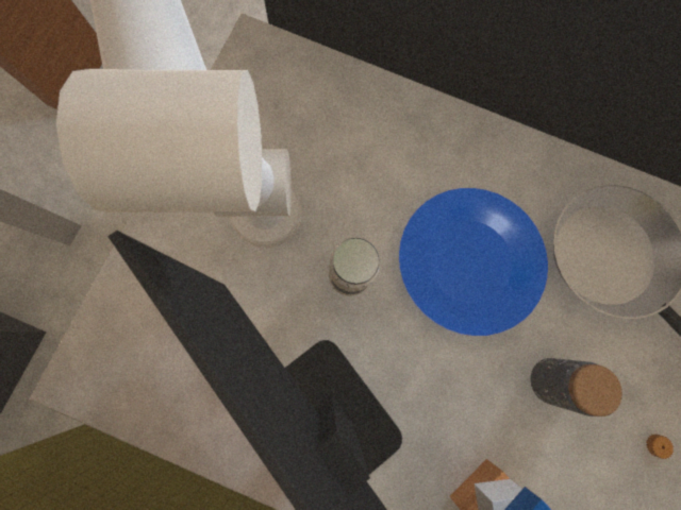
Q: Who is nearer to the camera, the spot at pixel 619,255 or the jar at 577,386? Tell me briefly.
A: The jar at 577,386 is closer.
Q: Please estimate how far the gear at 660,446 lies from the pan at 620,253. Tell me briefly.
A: 332 mm
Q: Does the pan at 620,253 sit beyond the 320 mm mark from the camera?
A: Yes.
